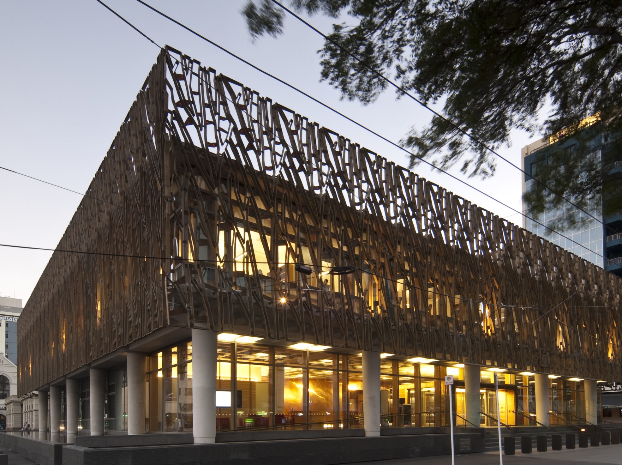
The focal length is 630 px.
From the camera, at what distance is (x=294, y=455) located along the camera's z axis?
20715 millimetres

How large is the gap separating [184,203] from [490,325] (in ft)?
69.3

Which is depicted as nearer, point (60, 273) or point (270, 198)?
point (270, 198)

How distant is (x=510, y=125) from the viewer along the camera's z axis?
29.1ft

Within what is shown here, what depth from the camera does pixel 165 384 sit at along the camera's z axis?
87.4ft

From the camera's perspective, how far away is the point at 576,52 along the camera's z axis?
26.8ft

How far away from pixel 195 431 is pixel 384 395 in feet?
42.3

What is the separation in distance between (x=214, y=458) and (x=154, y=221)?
29.3ft

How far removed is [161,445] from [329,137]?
15.0 meters

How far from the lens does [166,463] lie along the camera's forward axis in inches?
698

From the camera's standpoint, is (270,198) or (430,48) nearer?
(430,48)

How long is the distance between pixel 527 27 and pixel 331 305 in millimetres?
18682

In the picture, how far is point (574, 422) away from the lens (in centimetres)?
4640

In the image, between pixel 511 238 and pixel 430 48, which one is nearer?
pixel 430 48

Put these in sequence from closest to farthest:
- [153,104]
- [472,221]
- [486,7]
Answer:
[486,7] → [153,104] → [472,221]

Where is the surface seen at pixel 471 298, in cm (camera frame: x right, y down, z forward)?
(884, 366, 3457)

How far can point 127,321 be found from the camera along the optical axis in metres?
26.7

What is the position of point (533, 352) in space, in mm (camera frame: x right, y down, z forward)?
(13916, 7521, 39203)

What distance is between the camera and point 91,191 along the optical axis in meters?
35.6

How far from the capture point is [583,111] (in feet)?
28.7

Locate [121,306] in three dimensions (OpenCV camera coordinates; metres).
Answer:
(-8.17, 3.19, 27.58)

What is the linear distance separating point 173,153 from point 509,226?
26.0 metres

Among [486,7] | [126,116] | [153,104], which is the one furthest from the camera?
[126,116]
